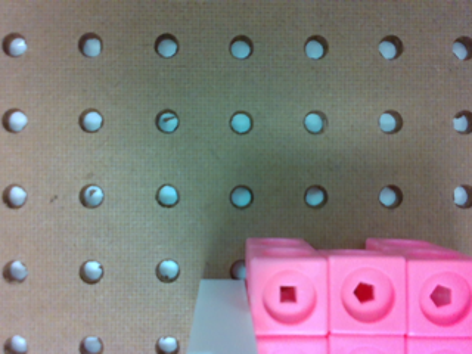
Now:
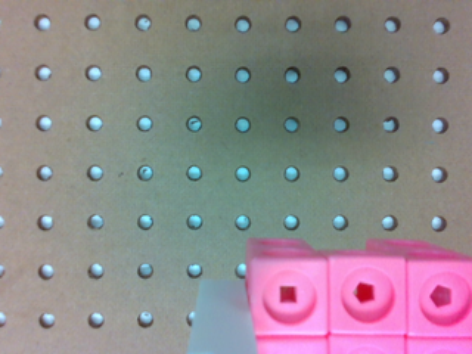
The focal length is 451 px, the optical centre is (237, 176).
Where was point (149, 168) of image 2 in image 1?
[99, 189]
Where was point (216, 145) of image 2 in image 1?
[200, 153]
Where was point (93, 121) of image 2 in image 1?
[13, 118]
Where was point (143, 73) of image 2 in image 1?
[91, 44]
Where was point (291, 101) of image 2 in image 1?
[314, 86]
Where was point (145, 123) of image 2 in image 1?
[92, 120]
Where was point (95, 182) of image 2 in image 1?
[14, 210]
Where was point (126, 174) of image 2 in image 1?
[62, 199]
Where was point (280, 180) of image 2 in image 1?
[299, 207]
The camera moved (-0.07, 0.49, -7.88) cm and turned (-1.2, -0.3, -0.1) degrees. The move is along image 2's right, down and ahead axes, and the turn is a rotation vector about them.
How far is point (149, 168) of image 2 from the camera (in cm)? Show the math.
In image 1: (99, 189)
Lens distortion: small
With the camera's turn undone = (99, 189) rotated by (1.2, 0.3, 0.1) degrees = (102, 179)
Disparity in x = 102 − 149 = -47 px
Pixels from centre = 102 − 237 = -135 px
Depth = (focal length × move right − pixels from centre × move ahead) / disparity = (451 × (-0.07) − (-135) × (-7.88)) / (-47) = (-31.57 − 1063.8) / (-47) = -1095.37 / (-47) = 23.3 cm
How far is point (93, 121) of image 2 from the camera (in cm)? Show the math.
In image 1: (13, 118)
Lens distortion: small
With the camera's turn undone = (13, 118) rotated by (1.2, 0.3, 0.1) degrees = (15, 108)
Disparity in x = 15 − 93 = -78 px
Pixels from centre = 15 − 237 = -222 px
Depth = (focal length × move right − pixels from centre × move ahead) / disparity = (451 × (-0.07) − (-222) × (-7.88)) / (-78) = (-31.57 − 1749.36) / (-78) = -1780.93 / (-78) = 22.8 cm
